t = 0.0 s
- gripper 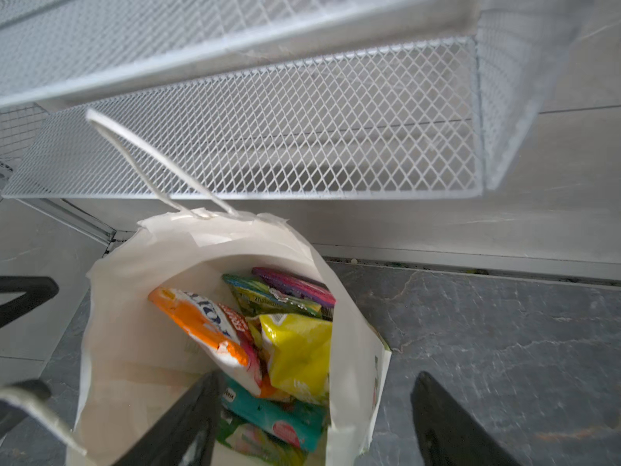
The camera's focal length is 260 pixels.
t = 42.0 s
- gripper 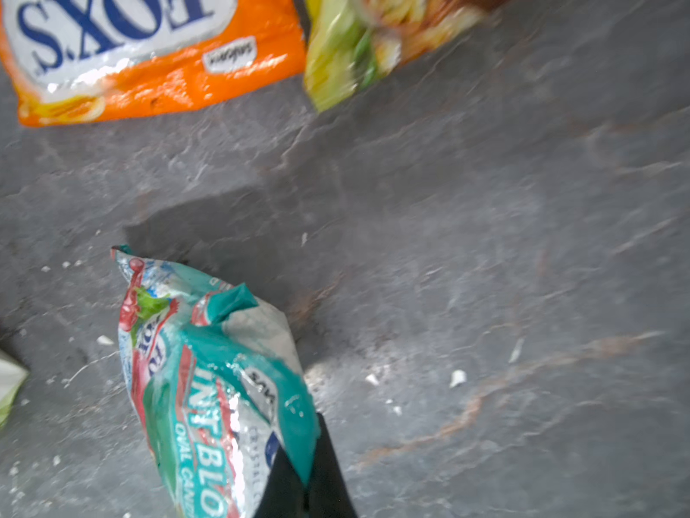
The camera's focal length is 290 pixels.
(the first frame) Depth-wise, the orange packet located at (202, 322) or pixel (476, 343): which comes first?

The orange packet located at (202, 322), I think.

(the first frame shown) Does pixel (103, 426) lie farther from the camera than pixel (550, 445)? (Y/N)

N

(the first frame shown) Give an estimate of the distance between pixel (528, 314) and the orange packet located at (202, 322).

Roughly 38.2 cm.

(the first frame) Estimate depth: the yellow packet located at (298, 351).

It's roughly 22.7 cm from the lens.

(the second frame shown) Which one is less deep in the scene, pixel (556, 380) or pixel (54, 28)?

Pixel (54, 28) is closer.

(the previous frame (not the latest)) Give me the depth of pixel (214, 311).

Maybe 24.7 cm.

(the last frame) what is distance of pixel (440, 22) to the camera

That's 10.2 cm.

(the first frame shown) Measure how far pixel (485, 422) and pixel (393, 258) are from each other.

Roughly 21.3 cm in a straight line.

